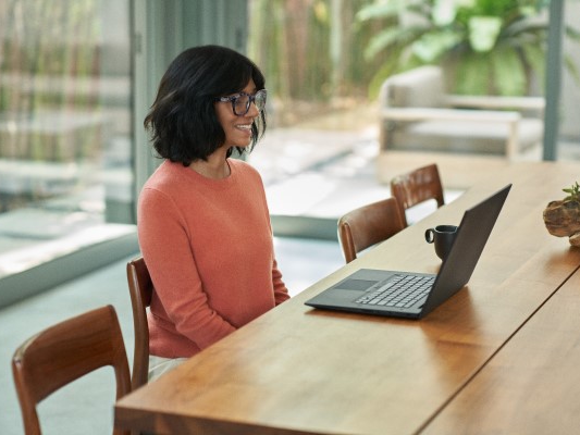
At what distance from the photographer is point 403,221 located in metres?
3.48

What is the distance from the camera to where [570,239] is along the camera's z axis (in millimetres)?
2914

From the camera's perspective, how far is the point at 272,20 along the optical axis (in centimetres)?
656

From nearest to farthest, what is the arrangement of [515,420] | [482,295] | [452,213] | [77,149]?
[515,420], [482,295], [452,213], [77,149]

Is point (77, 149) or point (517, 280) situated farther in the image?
point (77, 149)

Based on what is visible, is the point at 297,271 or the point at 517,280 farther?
the point at 297,271

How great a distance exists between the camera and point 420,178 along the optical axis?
12.6 feet

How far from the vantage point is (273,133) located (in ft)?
22.0

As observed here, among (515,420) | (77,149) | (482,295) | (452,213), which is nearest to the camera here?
(515,420)

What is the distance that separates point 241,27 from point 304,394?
16.4 ft

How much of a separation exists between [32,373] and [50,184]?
3616mm

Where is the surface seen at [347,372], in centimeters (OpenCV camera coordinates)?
(10, 26, 187)

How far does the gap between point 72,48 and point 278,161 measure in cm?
164

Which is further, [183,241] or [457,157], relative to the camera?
[457,157]

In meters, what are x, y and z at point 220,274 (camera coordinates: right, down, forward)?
(-0.16, 0.13, 2.59)

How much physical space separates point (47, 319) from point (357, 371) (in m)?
3.15

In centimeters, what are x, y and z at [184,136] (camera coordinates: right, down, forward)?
(-25, -19, 259)

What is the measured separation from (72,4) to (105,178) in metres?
0.95

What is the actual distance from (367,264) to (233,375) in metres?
0.87

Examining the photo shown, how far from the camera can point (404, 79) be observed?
6402mm

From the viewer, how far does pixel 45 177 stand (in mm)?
5394

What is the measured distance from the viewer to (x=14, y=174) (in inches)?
202

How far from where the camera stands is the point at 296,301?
2334mm
